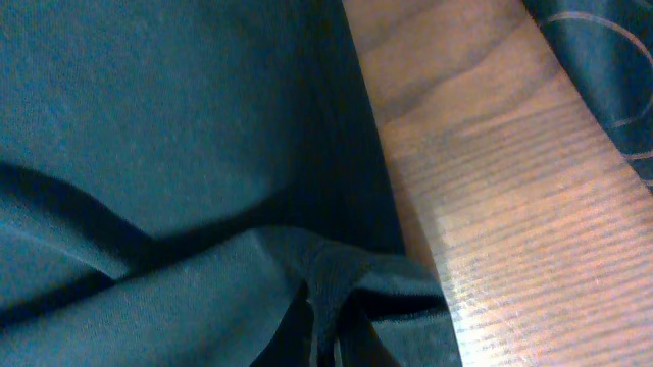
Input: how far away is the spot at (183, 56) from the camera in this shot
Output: around 12.5 centimeters
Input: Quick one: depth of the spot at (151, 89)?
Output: around 12.9 centimeters
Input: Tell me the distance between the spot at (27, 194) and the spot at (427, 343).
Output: around 18.0 centimeters
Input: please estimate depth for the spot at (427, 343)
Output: around 13.8 centimeters
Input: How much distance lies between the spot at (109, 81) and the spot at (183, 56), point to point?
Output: around 3.2 centimeters
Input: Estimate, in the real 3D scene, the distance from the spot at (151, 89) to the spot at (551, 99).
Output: around 15.1 centimeters
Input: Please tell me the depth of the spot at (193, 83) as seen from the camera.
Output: around 12.7 centimeters
